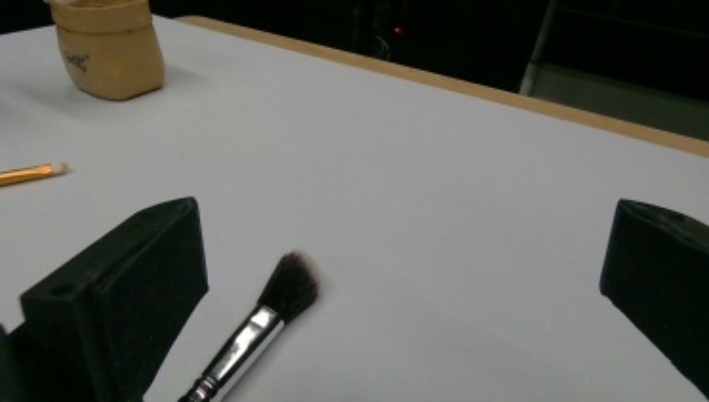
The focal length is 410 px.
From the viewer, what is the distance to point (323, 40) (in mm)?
1537

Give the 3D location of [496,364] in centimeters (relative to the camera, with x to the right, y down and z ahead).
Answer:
(6.1, 7.0, 17.4)

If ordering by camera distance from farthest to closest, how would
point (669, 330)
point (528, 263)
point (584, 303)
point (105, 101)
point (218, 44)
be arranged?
point (218, 44) > point (105, 101) > point (528, 263) > point (584, 303) > point (669, 330)

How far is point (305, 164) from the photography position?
29.6 centimetres

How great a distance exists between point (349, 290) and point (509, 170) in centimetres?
16.7

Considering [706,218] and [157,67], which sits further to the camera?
[157,67]

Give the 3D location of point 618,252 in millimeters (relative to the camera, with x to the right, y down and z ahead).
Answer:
(55, 11, 85)

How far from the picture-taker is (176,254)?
0.078 meters

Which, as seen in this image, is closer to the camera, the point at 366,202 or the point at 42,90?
the point at 366,202

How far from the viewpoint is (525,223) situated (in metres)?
0.252

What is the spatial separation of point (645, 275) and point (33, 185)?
1.037ft

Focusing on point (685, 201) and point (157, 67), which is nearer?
point (685, 201)

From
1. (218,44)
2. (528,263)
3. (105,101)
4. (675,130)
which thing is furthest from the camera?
(675,130)

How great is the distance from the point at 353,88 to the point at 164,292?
14.40 inches

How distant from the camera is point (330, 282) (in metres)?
0.207

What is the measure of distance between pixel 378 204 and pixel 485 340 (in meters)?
0.107

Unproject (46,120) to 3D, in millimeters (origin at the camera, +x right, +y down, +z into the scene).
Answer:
(-242, -63, 329)

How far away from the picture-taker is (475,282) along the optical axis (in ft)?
0.694

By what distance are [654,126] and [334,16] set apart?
121.1 cm

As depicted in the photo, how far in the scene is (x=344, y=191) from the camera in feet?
0.893

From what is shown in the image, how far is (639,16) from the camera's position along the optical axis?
1320mm

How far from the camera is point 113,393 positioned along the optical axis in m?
0.063

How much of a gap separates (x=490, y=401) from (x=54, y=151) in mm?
316
